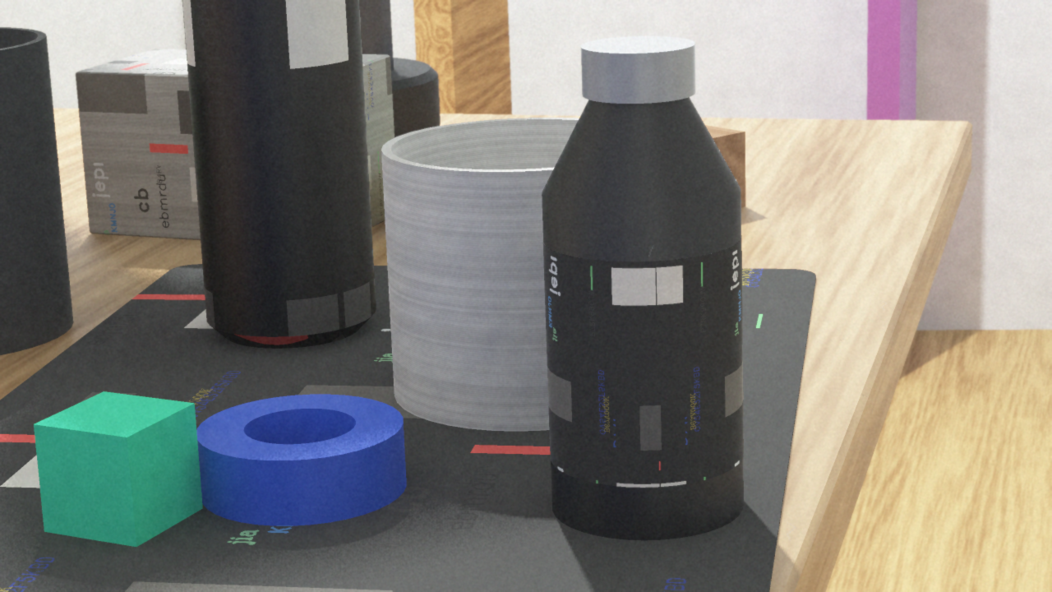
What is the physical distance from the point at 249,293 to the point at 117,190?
0.691ft

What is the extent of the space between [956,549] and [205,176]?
6.532ft

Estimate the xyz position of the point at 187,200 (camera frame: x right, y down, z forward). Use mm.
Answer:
(-146, -41, 921)

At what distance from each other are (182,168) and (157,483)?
0.357 m

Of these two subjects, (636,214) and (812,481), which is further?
(812,481)

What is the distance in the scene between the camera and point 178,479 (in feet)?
1.932

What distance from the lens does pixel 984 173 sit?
3.443 m

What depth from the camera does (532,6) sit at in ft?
11.306

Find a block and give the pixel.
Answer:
(118, 468)

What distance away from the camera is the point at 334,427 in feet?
2.045

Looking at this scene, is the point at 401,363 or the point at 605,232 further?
the point at 401,363

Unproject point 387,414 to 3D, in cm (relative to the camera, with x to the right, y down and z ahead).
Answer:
(-4.0, 3.4, 61.6)

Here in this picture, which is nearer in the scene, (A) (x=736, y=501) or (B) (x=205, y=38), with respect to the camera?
(A) (x=736, y=501)

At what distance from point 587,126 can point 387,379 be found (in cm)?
18.5

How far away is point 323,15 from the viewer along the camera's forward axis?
2.378 feet

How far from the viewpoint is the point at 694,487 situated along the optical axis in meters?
0.564

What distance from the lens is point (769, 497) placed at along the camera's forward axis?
1.946 feet

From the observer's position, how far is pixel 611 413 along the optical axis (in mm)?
558
